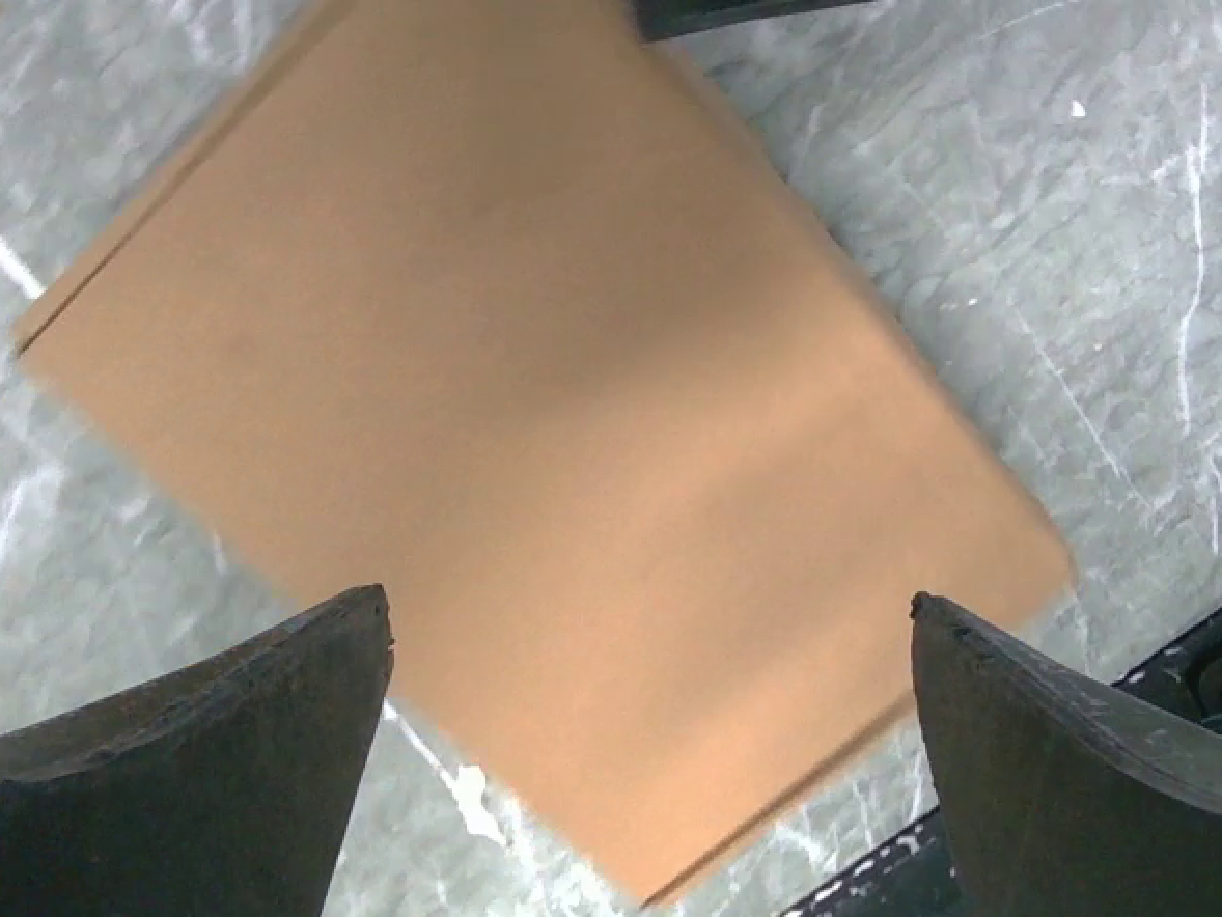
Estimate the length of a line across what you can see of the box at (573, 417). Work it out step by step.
Physical span ≈ 27.4 cm
Opposite edges: (229, 99), (897, 718)
Apparent span = sqrt((897 - 229)^2 + (718 - 99)^2) = 911 px
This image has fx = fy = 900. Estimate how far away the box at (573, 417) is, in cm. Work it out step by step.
Distance from the camera = focal length * physical span / apparent span = 900 * 27.4 / 911 = 27.1 cm
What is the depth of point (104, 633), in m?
0.317
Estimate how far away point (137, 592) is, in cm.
31.6
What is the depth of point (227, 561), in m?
0.318
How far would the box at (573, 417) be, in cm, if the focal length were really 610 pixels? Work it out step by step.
Distance from the camera = focal length * physical span / apparent span = 610 * 27.4 / 911 = 18.3 cm
